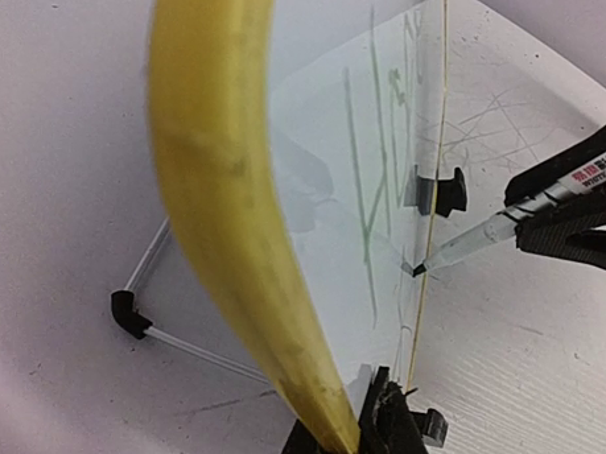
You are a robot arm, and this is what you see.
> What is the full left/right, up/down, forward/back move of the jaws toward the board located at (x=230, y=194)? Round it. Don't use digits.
Left: two centimetres; up: six centimetres; back: two centimetres.
